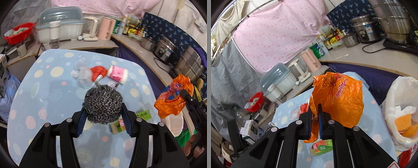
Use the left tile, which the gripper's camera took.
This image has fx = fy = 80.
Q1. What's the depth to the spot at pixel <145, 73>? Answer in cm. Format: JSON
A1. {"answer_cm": 47.9}

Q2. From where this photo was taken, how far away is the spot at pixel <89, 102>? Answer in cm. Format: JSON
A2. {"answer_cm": 9.7}

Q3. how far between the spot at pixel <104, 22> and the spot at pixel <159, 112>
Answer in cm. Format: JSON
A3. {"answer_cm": 78.7}

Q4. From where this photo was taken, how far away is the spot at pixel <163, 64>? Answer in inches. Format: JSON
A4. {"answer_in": 25.3}

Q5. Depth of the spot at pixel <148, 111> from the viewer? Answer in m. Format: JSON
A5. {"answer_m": 0.266}

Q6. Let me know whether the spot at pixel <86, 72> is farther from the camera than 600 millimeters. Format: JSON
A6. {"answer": false}

